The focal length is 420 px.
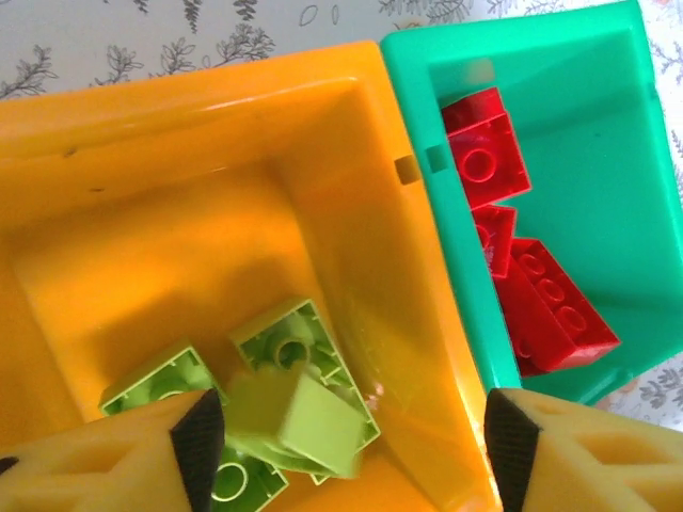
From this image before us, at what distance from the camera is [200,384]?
13.8 cm

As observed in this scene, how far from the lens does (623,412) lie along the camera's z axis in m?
0.279

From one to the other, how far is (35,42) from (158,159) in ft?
0.245

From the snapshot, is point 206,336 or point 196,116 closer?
point 196,116

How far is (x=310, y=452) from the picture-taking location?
12.1 cm

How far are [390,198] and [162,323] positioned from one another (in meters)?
0.098

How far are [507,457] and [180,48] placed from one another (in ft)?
0.565

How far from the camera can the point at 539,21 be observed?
0.132m

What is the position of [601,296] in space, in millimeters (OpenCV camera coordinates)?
(124, 19, 200)

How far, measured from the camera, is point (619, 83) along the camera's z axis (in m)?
0.162

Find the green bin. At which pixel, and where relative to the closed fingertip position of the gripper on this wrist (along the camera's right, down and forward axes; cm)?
[631, 160], offset (11.8, -7.5, 7.8)

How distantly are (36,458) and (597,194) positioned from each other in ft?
0.701

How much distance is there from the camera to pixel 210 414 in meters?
0.093

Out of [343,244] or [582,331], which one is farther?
[582,331]

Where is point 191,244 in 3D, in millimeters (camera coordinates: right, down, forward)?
(-58, -5, 157)

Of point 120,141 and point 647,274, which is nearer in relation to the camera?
point 120,141

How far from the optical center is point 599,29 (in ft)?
0.479

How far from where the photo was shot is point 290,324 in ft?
0.500
